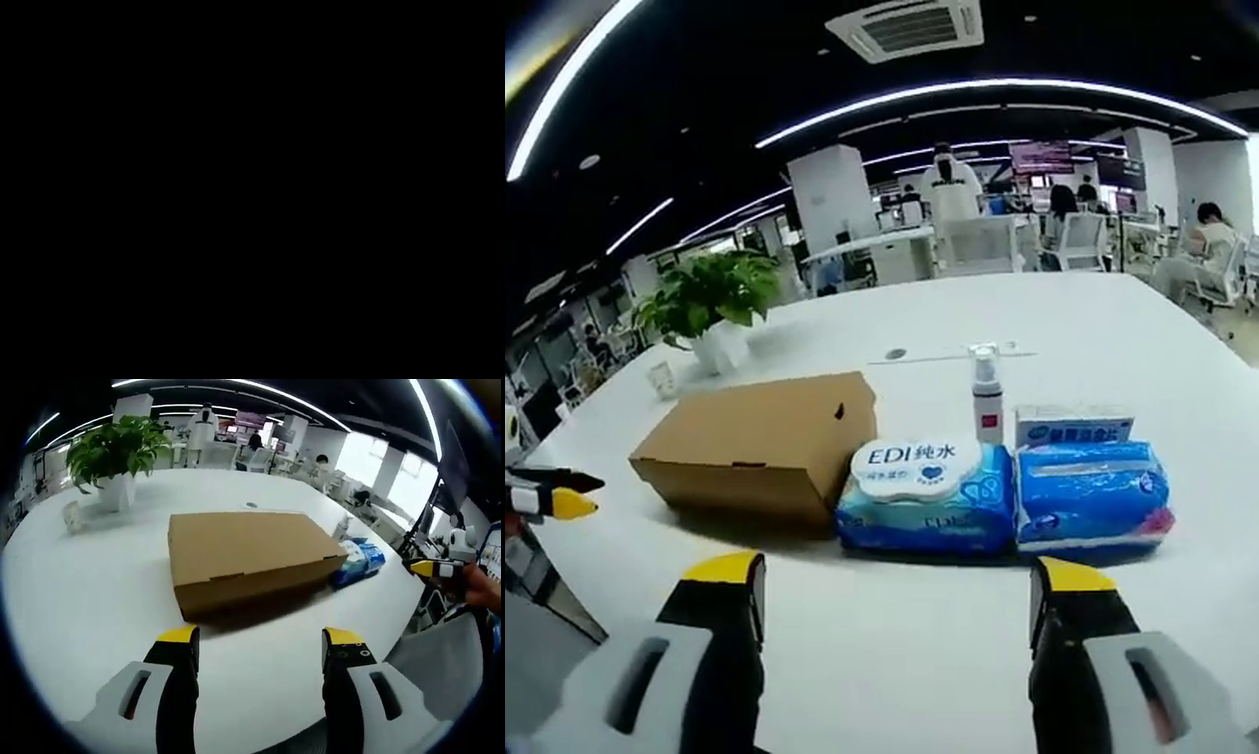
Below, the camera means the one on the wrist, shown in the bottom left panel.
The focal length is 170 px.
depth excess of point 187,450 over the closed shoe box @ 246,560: 180.1 centimetres
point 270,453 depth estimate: 256.6 centimetres
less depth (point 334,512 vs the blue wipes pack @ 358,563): the blue wipes pack @ 358,563
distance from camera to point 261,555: 21.5 centimetres
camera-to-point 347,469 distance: 428.7 centimetres
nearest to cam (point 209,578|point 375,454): point 209,578
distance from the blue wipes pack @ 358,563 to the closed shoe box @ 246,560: 28.1 centimetres
